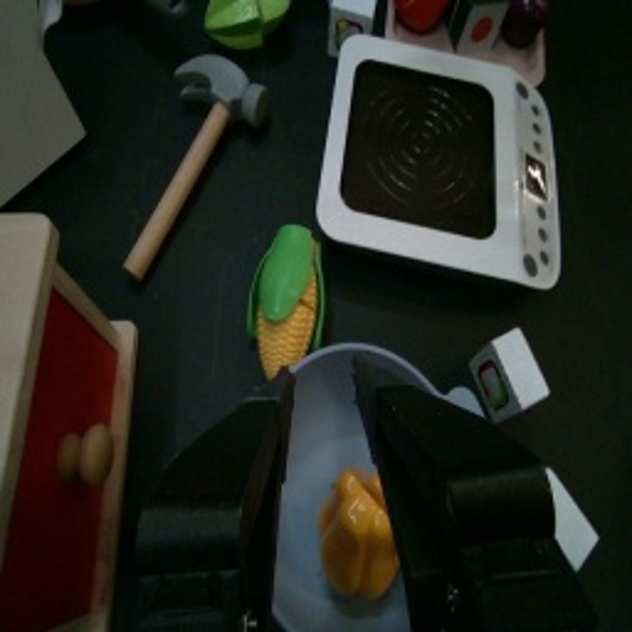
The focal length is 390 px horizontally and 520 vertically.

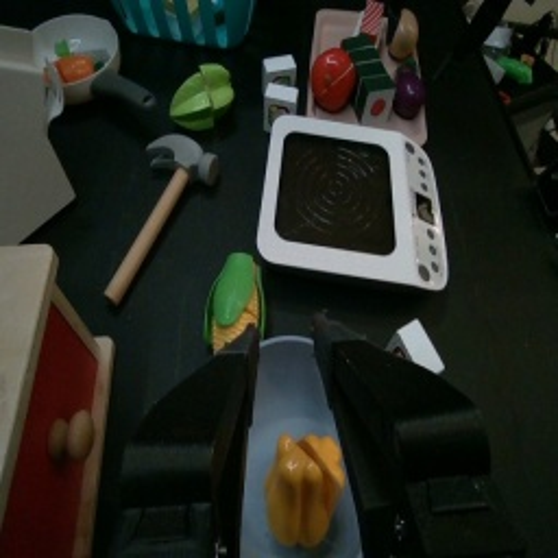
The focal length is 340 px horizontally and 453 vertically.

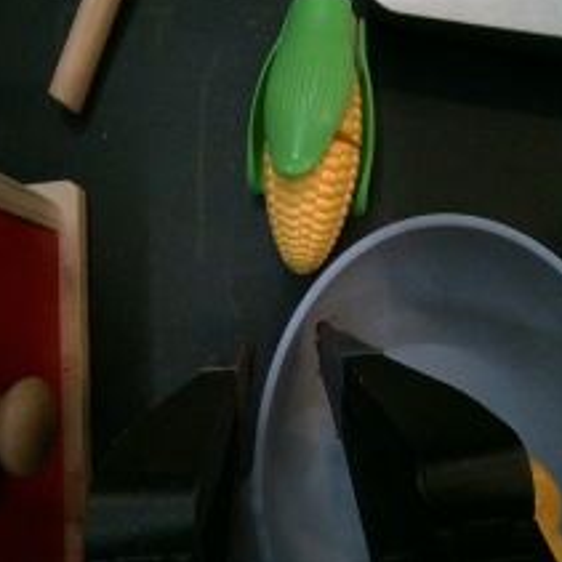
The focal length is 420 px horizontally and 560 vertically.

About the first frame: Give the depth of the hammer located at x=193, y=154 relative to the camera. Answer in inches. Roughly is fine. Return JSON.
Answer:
{"estimate_in": 11}
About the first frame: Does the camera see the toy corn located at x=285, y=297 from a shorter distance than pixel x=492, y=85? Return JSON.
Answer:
{"estimate": true}
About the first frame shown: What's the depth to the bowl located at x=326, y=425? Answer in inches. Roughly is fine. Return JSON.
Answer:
{"estimate_in": 9}
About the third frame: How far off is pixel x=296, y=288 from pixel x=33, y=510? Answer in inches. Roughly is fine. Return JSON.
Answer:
{"estimate_in": 5}
